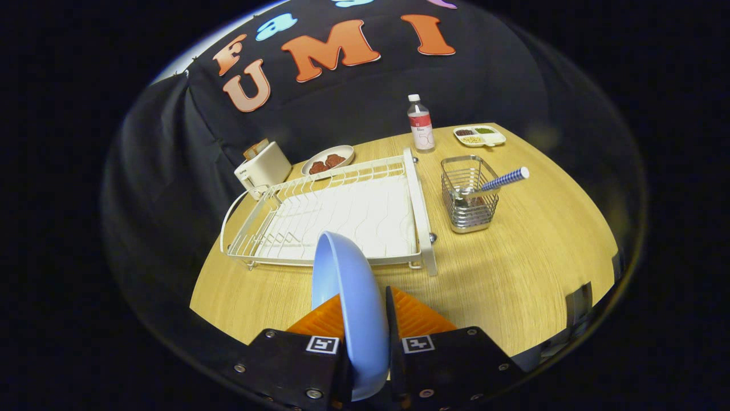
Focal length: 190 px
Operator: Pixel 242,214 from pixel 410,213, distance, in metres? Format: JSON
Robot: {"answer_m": 0.596}
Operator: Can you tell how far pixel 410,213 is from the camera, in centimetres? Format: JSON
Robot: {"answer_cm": 31.7}
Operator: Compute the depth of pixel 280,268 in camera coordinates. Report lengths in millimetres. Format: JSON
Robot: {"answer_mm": 315}
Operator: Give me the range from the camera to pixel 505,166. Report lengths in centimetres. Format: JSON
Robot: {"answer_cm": 33.7}
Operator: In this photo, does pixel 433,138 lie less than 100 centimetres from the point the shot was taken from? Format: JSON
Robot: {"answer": true}
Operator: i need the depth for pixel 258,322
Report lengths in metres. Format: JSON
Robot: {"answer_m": 0.228}
